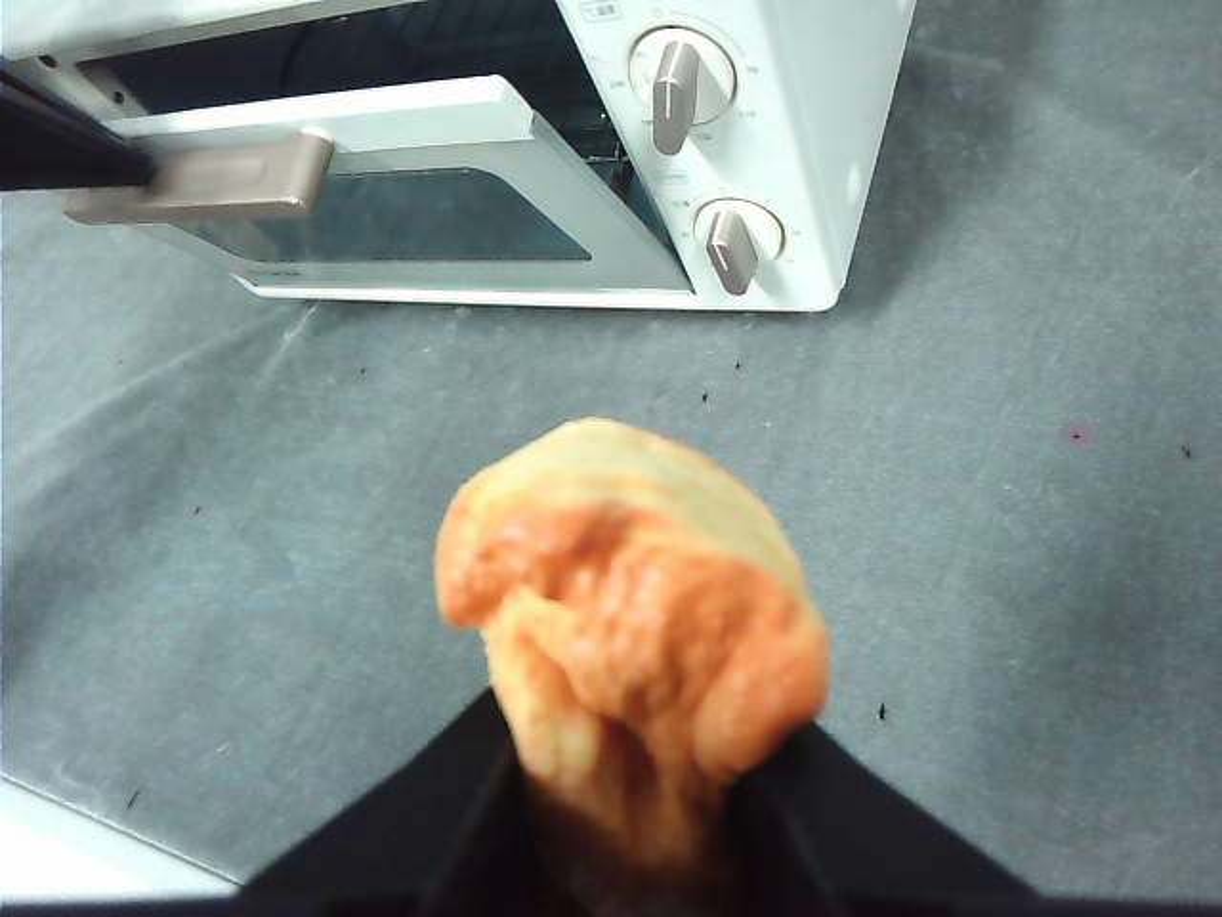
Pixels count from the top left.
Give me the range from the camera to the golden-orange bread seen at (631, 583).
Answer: 0.080 m
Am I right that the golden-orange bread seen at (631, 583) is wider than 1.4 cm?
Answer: yes
